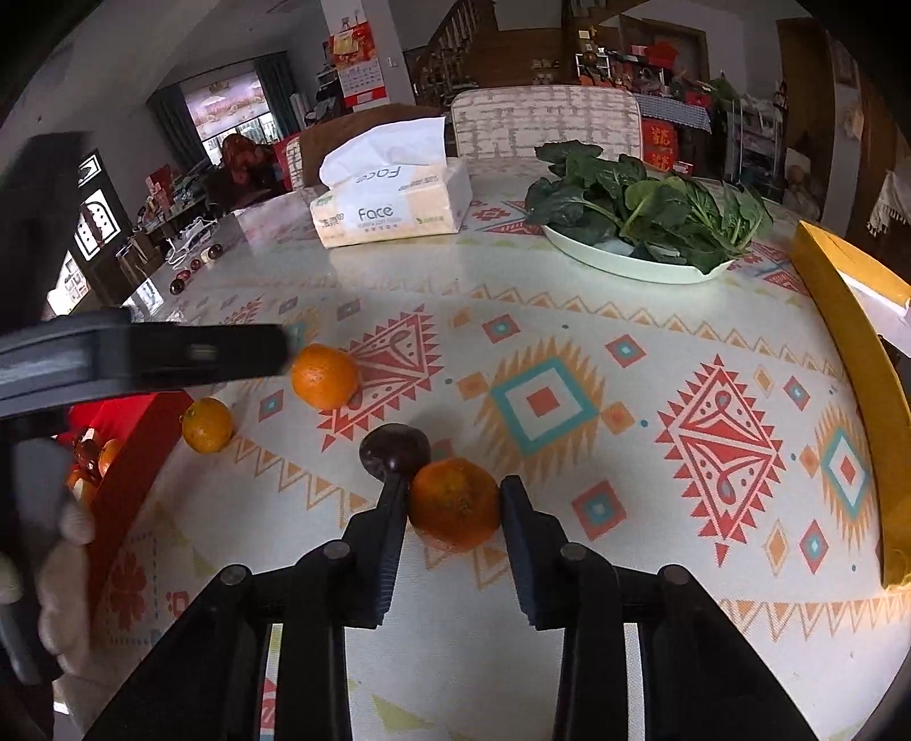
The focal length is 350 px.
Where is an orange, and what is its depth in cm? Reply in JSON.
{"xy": [454, 502], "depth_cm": 10.6}
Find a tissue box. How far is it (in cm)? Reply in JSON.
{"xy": [393, 208], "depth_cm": 26.6}
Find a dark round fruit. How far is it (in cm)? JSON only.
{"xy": [394, 448], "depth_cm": 12.9}
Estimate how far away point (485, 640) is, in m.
0.098
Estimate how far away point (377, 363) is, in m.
0.195
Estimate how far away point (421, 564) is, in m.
0.120
